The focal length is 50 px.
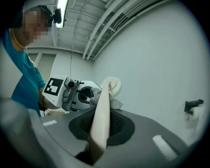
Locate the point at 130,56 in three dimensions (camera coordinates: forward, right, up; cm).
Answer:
(64.3, 39.4, 39.3)

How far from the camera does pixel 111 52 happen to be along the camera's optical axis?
104.4 cm

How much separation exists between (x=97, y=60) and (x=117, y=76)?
1.146 metres

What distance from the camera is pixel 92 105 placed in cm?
9.7

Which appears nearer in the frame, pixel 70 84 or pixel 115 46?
pixel 70 84

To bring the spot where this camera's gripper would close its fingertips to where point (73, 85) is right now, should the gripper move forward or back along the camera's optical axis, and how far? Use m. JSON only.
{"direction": "forward", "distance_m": 0.026}

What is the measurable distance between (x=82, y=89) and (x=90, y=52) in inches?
68.00

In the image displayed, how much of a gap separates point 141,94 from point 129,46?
2.420ft

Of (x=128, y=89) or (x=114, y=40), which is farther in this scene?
(x=114, y=40)

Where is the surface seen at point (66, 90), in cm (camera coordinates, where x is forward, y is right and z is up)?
(12.2, -11.0, -2.2)

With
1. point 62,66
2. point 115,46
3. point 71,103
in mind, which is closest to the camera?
point 71,103

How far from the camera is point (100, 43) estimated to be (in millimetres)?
1522

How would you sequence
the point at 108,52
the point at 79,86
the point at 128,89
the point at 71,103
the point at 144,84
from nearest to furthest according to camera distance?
1. the point at 71,103
2. the point at 79,86
3. the point at 144,84
4. the point at 128,89
5. the point at 108,52

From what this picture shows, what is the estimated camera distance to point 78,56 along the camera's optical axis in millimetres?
1745

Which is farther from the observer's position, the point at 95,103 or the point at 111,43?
the point at 111,43

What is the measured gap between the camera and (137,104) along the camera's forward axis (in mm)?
502

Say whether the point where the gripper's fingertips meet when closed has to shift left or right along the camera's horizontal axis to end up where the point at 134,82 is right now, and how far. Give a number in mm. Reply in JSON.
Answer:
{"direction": "right", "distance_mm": 397}

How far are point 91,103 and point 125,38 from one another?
113.8 centimetres

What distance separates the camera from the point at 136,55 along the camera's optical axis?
1.839ft

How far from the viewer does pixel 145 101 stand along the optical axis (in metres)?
0.437

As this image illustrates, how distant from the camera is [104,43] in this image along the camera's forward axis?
1.426m

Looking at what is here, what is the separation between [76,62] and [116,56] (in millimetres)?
1534

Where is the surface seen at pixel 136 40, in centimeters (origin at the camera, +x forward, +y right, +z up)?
(54.2, 49.1, 63.6)

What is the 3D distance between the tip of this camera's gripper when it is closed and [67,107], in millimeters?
96

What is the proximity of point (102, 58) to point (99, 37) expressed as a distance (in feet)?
1.830

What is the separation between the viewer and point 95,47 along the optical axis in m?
1.701

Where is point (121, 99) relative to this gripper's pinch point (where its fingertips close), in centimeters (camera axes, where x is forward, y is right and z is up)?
(60.5, 27.3, -21.0)
